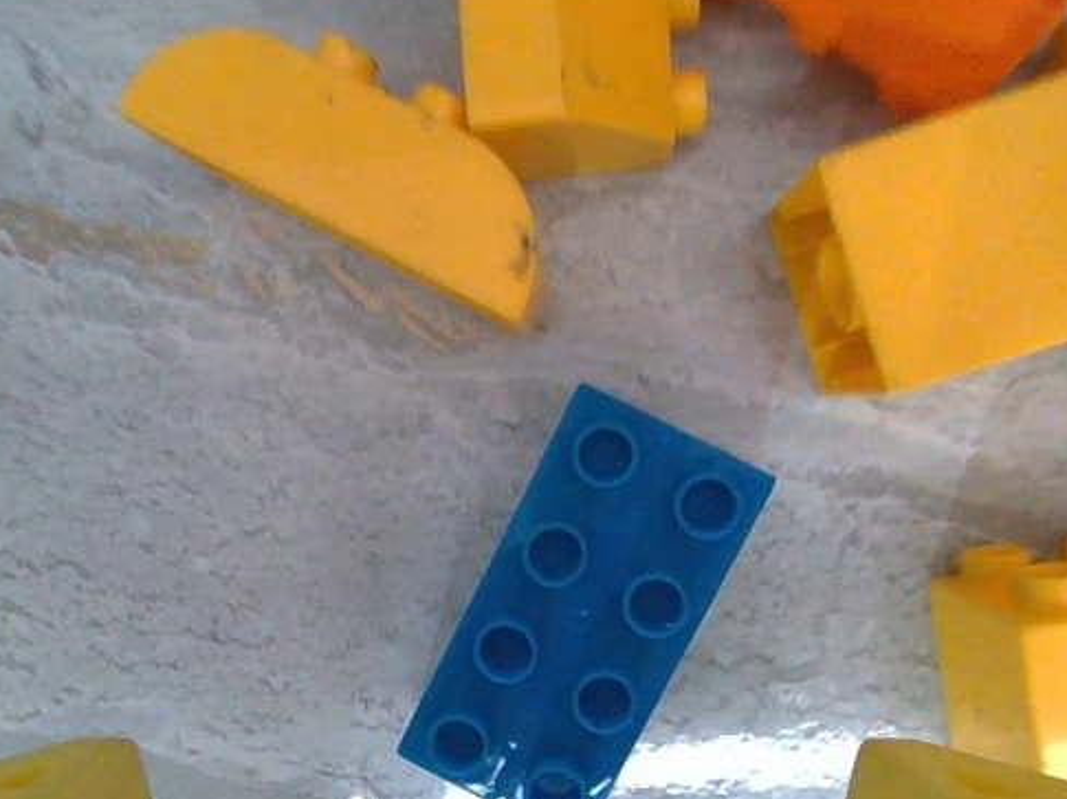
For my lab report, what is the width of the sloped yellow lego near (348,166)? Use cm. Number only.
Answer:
2.0
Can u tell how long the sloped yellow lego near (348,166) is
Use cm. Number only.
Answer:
5.7
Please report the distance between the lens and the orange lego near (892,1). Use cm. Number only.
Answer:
11.1
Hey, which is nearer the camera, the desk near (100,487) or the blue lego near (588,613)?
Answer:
blue lego
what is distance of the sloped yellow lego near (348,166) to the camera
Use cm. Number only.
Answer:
11.5
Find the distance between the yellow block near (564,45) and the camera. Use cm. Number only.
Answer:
11.1
